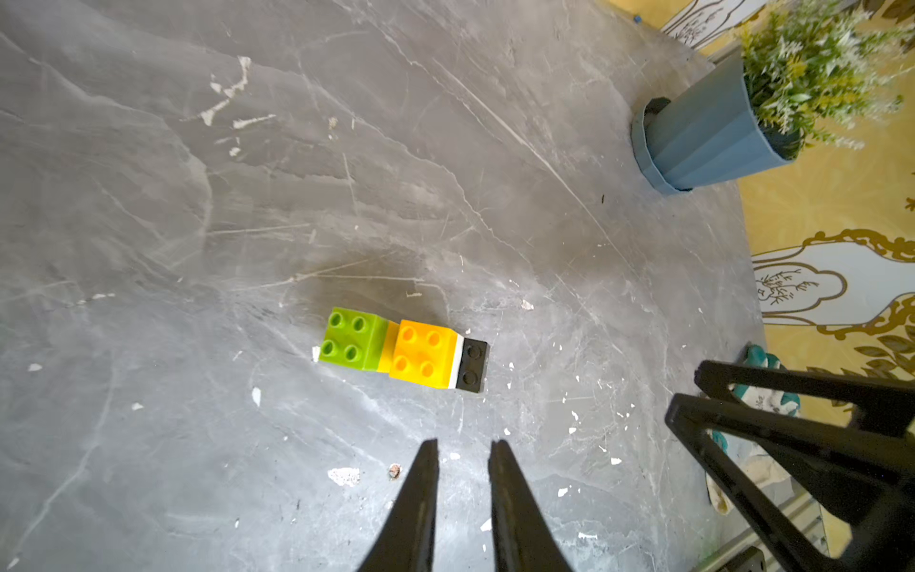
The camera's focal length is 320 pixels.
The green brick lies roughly 11.5 centimetres from the fingertips.
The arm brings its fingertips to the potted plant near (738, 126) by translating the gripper 30.0 centimetres to the right, 7.0 centimetres up and 31.2 centimetres forward.
